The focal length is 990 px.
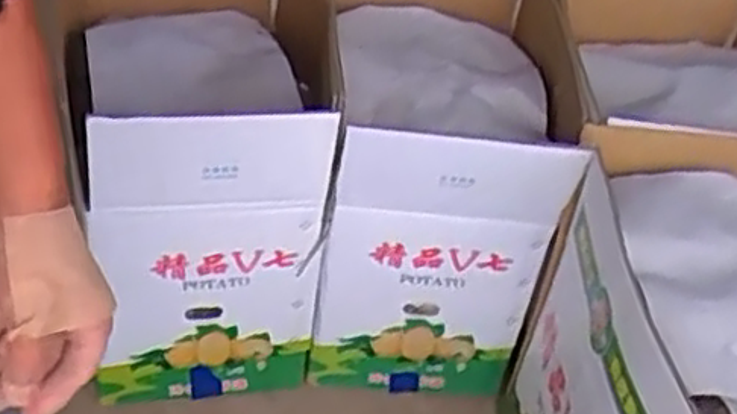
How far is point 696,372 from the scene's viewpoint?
810 millimetres

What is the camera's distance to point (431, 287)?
122.1 cm

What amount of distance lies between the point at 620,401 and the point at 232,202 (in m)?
0.45

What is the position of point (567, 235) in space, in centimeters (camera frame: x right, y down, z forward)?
(22.1, 3.2, 111.0)

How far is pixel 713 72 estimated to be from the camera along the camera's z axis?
1.34m

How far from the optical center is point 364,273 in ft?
3.95

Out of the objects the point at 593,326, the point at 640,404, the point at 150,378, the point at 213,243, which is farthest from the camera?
the point at 150,378

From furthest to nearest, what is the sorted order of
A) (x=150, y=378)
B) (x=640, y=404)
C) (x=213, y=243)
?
(x=150, y=378) > (x=213, y=243) > (x=640, y=404)

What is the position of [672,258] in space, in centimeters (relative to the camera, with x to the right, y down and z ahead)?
(28.0, 4.8, 92.6)

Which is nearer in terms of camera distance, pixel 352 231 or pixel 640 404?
pixel 640 404

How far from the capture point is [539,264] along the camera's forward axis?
121.5 centimetres

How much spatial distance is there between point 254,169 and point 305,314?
256 mm

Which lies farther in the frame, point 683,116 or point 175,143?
point 683,116

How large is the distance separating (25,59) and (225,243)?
0.66 metres

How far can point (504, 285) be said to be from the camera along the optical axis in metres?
1.22

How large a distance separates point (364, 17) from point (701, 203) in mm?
514

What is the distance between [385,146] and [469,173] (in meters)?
0.10

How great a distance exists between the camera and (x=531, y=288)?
123.9 cm

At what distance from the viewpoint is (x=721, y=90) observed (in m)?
1.31

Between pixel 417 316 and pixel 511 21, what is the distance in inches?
17.02

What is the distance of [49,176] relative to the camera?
19.50 inches

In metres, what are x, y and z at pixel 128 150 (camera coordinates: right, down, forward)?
(-0.261, -0.061, 1.061)

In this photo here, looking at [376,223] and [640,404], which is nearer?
[640,404]
